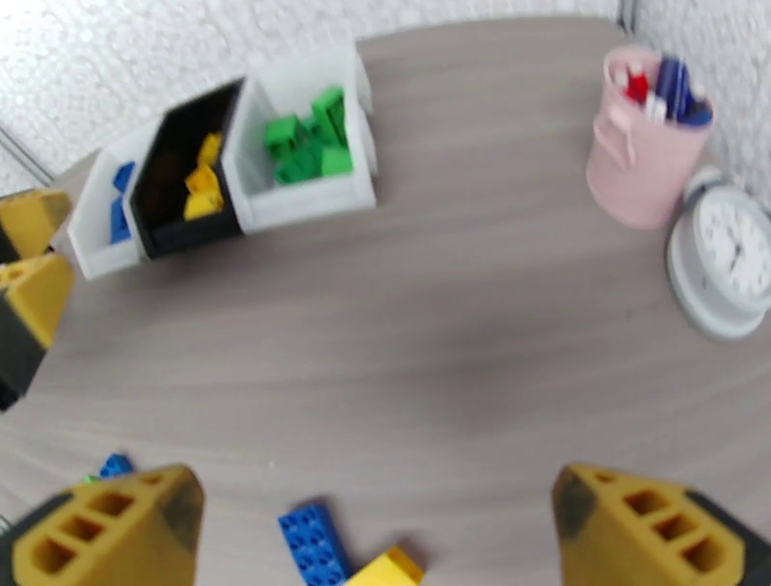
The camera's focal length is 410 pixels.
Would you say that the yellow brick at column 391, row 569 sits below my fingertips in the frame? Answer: Yes.
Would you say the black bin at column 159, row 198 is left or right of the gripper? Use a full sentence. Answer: With respect to the fingers, the black bin at column 159, row 198 is located on the left.
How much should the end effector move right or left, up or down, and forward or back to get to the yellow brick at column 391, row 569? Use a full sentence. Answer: Getting the fingertips onto the yellow brick at column 391, row 569 requires moving 4 mm right, 151 mm down and 44 mm forward.
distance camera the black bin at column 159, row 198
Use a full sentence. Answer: The photo places the black bin at column 159, row 198 at a depth of 370 mm.
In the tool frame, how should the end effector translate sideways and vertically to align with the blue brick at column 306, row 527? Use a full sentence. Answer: The alignment correction needed for the blue brick at column 306, row 527 in gripper coordinates is 52 mm left and 159 mm down.
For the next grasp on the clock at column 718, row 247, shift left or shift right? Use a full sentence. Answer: To line up with the clock at column 718, row 247, the gripper must shift right.
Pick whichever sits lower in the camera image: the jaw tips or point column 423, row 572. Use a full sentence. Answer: In the camera image, point column 423, row 572 appears lower than the jaw tips.
